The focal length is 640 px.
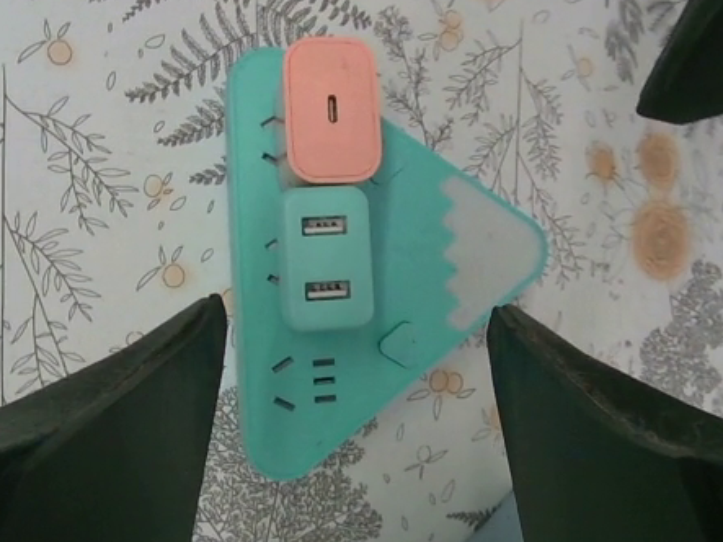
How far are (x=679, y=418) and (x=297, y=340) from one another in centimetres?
15.6

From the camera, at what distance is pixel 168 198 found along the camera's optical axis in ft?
0.782

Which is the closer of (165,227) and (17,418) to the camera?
(17,418)

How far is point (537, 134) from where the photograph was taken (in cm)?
30.2

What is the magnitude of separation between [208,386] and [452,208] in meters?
0.128

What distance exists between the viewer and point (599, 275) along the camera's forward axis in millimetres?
317

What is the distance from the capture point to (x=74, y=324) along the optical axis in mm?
227

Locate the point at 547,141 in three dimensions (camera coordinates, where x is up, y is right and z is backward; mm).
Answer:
(62, 89, -304)

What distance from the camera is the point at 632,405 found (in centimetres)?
8.7

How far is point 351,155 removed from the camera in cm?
18.4

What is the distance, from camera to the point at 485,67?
291 millimetres

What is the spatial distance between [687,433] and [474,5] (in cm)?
25.6

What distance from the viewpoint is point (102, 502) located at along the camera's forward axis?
3.24 inches

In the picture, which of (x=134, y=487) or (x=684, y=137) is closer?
(x=134, y=487)

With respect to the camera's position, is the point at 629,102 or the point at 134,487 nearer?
the point at 134,487

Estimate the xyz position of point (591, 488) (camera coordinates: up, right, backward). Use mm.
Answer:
(-28, 30, -84)

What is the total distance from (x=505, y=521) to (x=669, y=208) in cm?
18.1

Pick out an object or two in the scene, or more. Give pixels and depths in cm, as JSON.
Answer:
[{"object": "triangular teal socket", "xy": [492, 255], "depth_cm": 23.8}]
